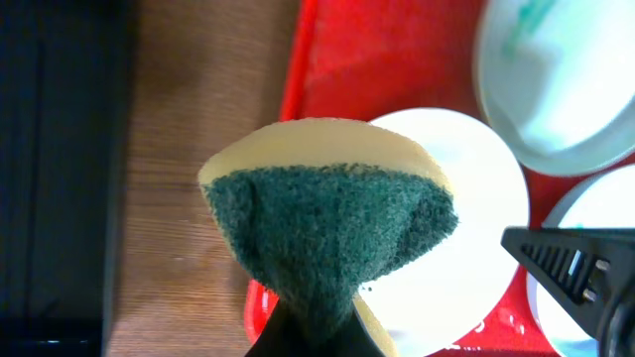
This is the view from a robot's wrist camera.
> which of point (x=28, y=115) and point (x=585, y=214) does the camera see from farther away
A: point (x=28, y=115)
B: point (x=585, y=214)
B
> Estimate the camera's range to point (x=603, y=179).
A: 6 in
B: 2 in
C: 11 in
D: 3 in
C
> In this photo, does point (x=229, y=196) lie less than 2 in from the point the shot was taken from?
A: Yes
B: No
B
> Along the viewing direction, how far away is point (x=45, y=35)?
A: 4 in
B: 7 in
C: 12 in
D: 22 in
B
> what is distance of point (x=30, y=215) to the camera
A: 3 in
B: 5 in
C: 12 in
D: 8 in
D
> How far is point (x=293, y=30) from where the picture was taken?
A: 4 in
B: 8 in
B
